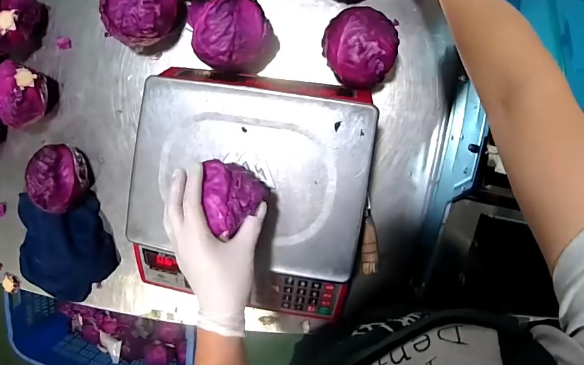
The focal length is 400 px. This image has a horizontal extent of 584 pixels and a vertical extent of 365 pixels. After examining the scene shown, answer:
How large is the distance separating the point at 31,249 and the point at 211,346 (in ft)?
1.434

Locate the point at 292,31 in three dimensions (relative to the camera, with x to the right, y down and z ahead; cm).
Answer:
(0.3, -22.2, 56.6)

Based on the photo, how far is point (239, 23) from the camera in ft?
1.560

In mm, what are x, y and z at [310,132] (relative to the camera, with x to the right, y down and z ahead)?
(22, -59, 473)

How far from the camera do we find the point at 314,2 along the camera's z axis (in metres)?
0.558

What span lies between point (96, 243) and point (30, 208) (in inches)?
6.11

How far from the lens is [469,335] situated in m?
0.267

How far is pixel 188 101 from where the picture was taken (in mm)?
480

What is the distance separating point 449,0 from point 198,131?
327mm

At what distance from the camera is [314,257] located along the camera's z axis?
0.483 metres

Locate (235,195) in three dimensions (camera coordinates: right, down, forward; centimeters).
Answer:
(-5.7, 1.3, 40.3)

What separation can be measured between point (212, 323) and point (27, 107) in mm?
443

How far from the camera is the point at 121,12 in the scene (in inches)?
18.71

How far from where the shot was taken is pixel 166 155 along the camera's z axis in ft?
1.609

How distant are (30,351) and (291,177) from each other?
1020mm

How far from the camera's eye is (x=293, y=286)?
530 millimetres

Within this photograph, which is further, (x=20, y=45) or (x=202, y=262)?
(x=20, y=45)

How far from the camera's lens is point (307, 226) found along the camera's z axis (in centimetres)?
48.1

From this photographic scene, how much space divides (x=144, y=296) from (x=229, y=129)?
1.111 ft
